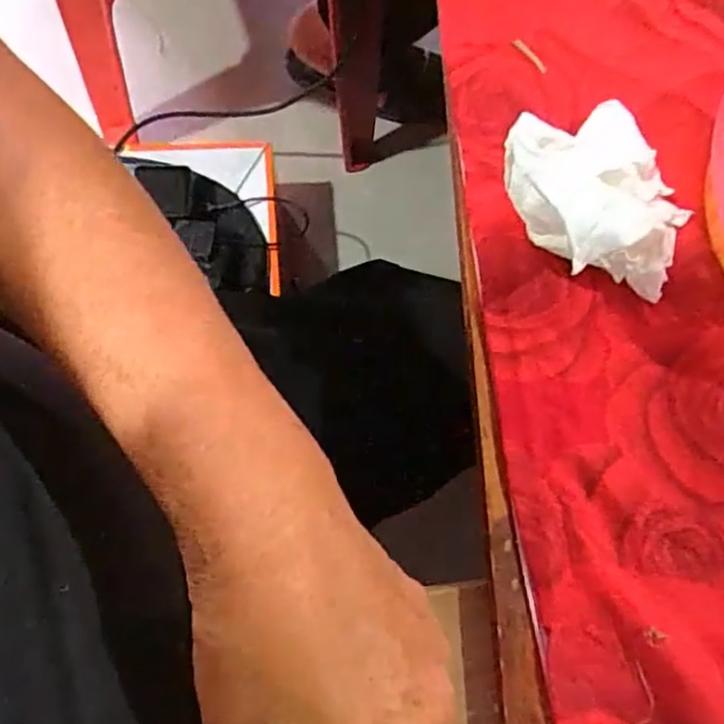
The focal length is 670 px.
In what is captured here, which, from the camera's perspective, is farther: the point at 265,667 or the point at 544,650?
the point at 544,650

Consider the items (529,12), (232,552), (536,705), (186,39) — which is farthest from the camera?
(186,39)

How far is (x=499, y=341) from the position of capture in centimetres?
31.4

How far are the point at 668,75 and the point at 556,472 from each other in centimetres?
21.1

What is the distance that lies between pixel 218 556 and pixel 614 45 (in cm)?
32.0

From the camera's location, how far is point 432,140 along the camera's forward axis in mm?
867

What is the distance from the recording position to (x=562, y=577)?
29.0 cm

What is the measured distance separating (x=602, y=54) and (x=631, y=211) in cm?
11.9

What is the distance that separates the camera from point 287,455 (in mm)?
196

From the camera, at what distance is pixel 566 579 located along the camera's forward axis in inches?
11.43

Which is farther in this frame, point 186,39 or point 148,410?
point 186,39

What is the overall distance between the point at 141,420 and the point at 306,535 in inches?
2.28

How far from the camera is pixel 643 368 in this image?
0.313 m

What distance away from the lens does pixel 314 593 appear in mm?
188

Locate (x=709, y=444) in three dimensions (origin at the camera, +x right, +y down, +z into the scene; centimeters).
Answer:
(16.0, 3.8, 30.6)

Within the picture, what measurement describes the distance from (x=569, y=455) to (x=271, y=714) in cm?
17.6

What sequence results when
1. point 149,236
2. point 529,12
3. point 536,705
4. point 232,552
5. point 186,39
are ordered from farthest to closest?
point 186,39 → point 529,12 → point 536,705 → point 149,236 → point 232,552

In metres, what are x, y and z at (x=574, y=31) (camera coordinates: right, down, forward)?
(0.111, -0.173, 0.347)

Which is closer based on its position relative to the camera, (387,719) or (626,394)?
(387,719)

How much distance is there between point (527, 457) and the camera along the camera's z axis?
11.91 inches

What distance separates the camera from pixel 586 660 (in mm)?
285

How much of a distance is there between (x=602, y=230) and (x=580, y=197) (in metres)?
0.016

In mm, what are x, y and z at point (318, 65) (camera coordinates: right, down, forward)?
(-54, -369, 828)
